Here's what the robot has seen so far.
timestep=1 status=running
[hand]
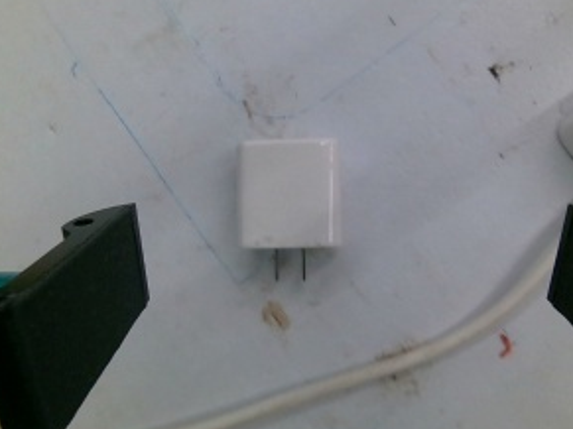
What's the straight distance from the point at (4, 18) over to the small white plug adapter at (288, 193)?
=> 18.7 centimetres.
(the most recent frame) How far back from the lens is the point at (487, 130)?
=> 20.8 centimetres.
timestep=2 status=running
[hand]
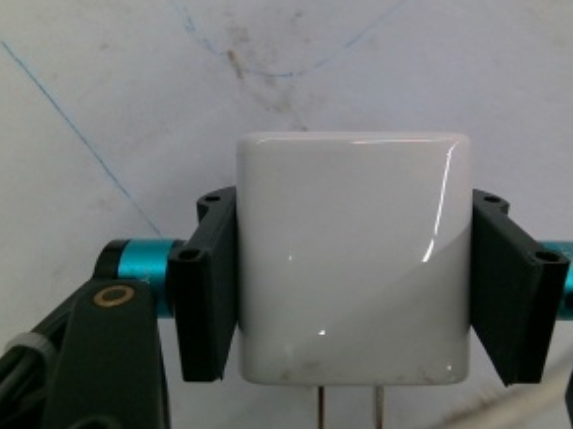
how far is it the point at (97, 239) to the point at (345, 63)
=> 10.4 centimetres.
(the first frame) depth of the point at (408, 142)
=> 21.2 centimetres.
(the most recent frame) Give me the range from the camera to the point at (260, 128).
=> 14.7 centimetres.
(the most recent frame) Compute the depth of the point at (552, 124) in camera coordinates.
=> 14.3 centimetres.
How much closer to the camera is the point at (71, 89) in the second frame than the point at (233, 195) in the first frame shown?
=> 6.9 centimetres.
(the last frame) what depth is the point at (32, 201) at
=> 14.9 centimetres.
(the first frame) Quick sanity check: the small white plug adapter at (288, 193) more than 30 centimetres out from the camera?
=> No.
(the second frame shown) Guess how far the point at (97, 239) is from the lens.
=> 14.8 centimetres.
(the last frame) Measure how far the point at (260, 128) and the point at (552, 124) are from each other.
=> 10.1 centimetres.
